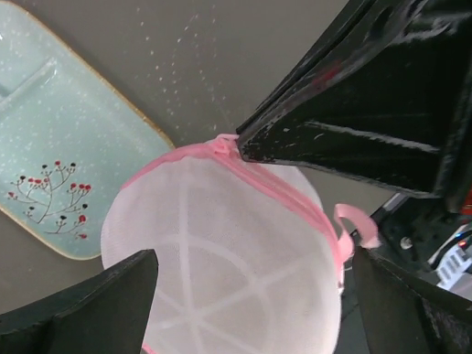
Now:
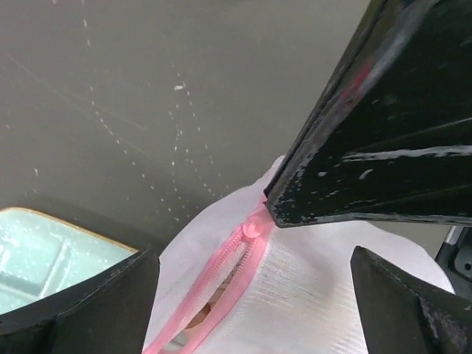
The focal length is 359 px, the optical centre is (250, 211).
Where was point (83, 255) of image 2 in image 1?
[64, 80]
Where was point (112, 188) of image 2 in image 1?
[112, 36]
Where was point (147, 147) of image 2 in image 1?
[160, 15]
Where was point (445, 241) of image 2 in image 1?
[382, 205]
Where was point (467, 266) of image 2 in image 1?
[392, 230]
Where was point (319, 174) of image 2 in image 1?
moved
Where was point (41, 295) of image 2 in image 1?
[8, 100]
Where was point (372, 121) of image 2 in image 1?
moved
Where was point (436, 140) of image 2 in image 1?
moved
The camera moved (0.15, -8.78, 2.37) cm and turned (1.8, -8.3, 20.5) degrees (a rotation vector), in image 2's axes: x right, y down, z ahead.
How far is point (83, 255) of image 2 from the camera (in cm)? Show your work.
Same point in image 1: (64, 80)
Lens distortion: small
Corrected for the turn = (64, 80) rotated by (-1.8, 8.3, -20.5) degrees = (97, 160)
Shift in y = 160 - 255 = -95 px
Pixels from centre = 160 - 211 = -51 px
Depth = (focal length * move down - pixels from centre * move ahead) / shift = (359 * (-8.78) - (-51) * 2.37) / (-95) = (-3152.02 - (-120.87)) / (-95) = -3031.15 / (-95) = 31.9 cm
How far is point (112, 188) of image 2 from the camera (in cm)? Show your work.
Same point in image 1: (112, 36)
Lens distortion: small
Corrected for the turn = (112, 36) rotated by (-1.8, 8.3, -20.5) degrees = (123, 105)
Shift in y = 105 - 188 = -83 px
Pixels from centre = 105 - 211 = -106 px
Depth = (focal length * move down - pixels from centre * move ahead) / shift = (359 * (-8.78) - (-106) * 2.37) / (-83) = (-3152.02 - (-251.22)) / (-83) = -2900.8 / (-83) = 34.9 cm
